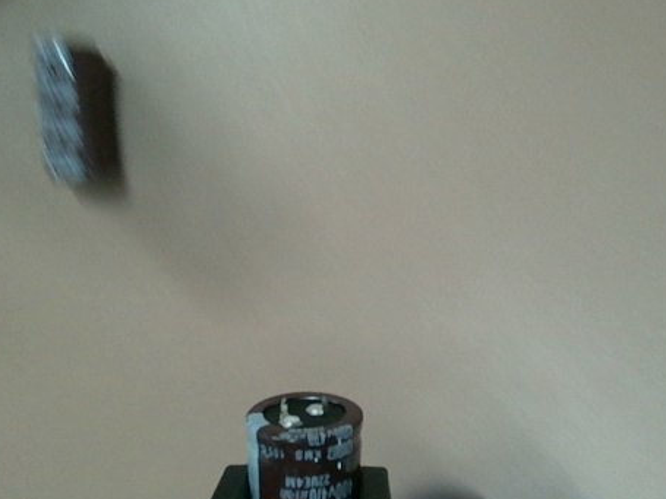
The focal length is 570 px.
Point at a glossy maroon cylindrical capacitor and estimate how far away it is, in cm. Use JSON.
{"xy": [303, 493], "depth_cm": 13.4}
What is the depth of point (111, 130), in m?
0.282
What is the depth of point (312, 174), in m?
0.287
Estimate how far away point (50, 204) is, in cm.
29.3
